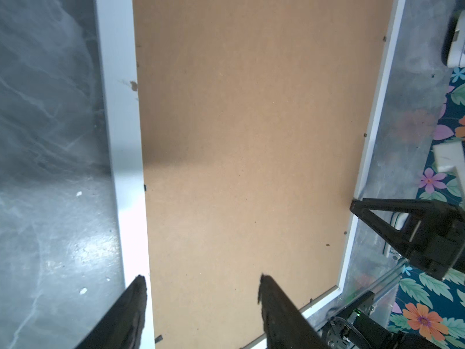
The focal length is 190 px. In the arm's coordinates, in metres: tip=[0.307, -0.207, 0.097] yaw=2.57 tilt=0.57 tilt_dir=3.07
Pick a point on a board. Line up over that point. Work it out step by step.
Board: at (254, 136)
Where the gripper would land: (161, 229)
Offset right in the image ≈ 0.087 m
Offset up in the image ≈ 0.067 m
Image right, in the arm's axes = (cos(yaw), sin(yaw)) = (cos(2.57), sin(2.57)) = (-0.841, 0.541)
Image up, in the arm's axes = (-sin(yaw), cos(yaw)) = (-0.541, -0.841)
Move = offset right × image right + offset up × image up = 0.087 × (-0.841, 0.541) + 0.067 × (-0.541, -0.841) = (-0.109, -0.009) m
Target = tip + move = (0.307, -0.207) + (-0.109, -0.009) = (0.198, -0.216) m
Length of the move = √((-0.109)² + (-0.009)²) = 0.109 m
Lined up to begin with (within 0.02 m)? 0.109 ≥ 0.02, so no
